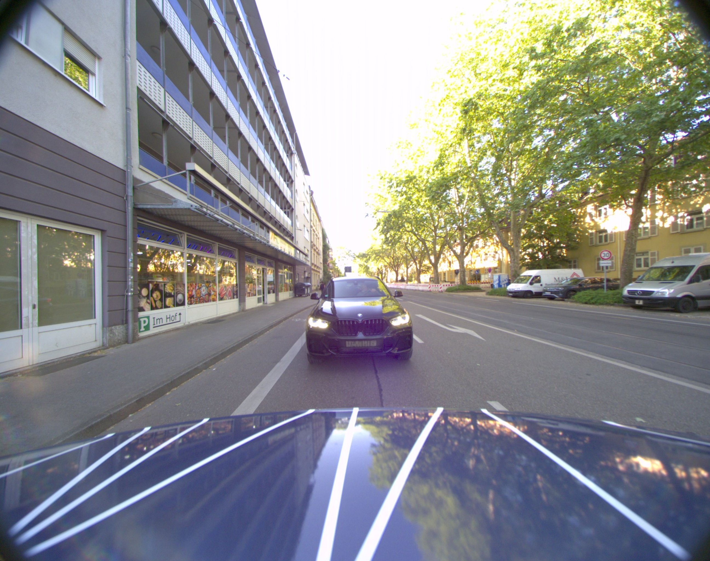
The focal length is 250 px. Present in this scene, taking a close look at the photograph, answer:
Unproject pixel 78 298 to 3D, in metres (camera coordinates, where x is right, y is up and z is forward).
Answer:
(-5.33, -0.28, 4.77)

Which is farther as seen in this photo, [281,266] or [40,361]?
[281,266]

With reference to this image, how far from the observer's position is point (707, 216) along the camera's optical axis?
62.8 feet

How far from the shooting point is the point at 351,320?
429cm

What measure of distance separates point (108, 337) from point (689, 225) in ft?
121

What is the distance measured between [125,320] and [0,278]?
2.02m

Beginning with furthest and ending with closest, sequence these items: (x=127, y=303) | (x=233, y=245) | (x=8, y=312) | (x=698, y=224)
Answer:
(x=698, y=224) → (x=233, y=245) → (x=127, y=303) → (x=8, y=312)

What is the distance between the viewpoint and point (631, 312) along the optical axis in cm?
1232

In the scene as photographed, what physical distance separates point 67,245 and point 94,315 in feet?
4.70

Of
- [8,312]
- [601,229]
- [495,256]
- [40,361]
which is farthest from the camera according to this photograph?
[495,256]

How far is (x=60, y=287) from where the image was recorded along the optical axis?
177 inches

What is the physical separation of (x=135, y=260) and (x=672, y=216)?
36.1 m

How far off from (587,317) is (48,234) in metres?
16.0

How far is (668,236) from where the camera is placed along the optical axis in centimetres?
2156

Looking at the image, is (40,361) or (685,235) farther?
(685,235)

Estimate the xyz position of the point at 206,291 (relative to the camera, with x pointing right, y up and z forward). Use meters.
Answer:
(-5.52, -0.28, 9.19)

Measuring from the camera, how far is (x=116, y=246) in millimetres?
5442

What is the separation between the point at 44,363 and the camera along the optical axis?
13.8ft

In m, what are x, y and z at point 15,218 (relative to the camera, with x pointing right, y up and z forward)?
(-5.14, 0.98, 3.76)

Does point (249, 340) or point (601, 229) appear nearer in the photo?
point (249, 340)

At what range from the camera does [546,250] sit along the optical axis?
2976 cm

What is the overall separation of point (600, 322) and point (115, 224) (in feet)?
48.0

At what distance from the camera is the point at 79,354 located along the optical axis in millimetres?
4749
